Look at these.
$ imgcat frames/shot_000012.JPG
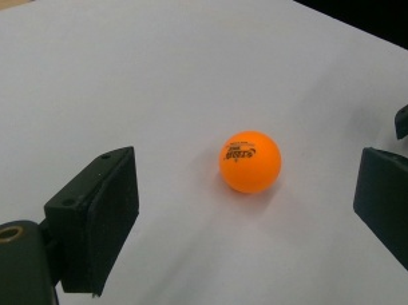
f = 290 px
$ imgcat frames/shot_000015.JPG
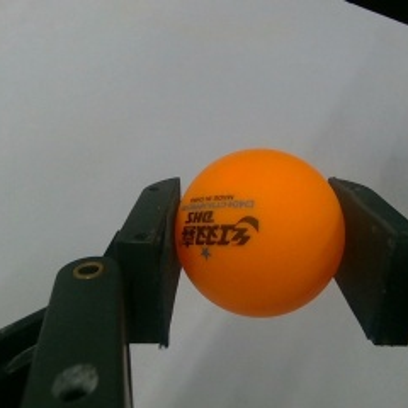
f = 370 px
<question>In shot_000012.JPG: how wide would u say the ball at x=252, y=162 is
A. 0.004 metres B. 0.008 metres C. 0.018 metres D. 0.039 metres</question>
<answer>D. 0.039 metres</answer>
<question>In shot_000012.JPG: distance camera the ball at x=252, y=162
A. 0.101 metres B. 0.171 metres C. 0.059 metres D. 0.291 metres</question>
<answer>B. 0.171 metres</answer>
